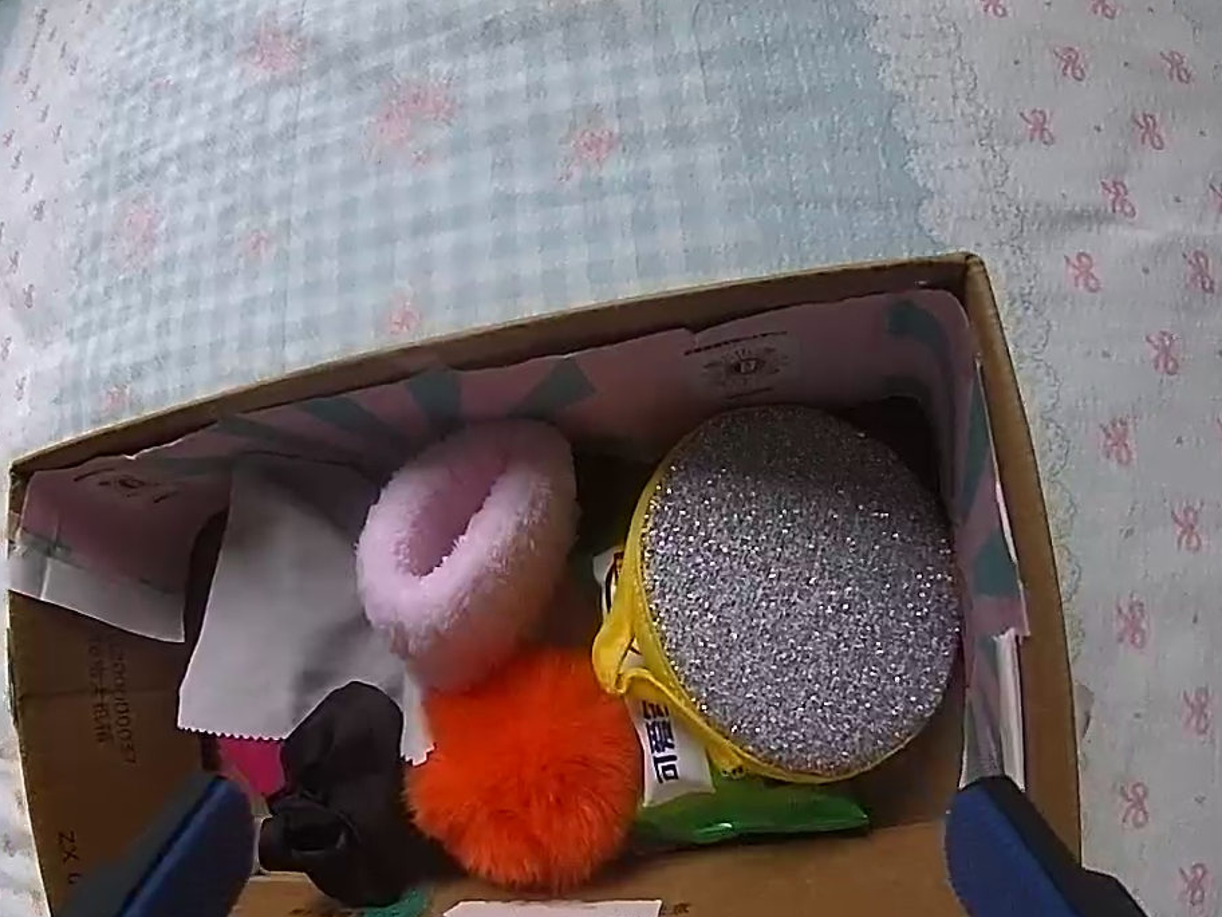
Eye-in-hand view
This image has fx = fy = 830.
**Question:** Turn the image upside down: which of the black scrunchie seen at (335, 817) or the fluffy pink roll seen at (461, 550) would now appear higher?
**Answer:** The black scrunchie.

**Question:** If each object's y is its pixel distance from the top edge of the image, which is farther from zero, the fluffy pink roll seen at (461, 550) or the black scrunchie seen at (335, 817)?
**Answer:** The black scrunchie.

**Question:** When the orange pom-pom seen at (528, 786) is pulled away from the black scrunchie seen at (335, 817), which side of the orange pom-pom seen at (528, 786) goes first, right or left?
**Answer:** Right.

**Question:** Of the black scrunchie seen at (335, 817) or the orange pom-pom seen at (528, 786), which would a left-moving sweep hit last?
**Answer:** The black scrunchie.

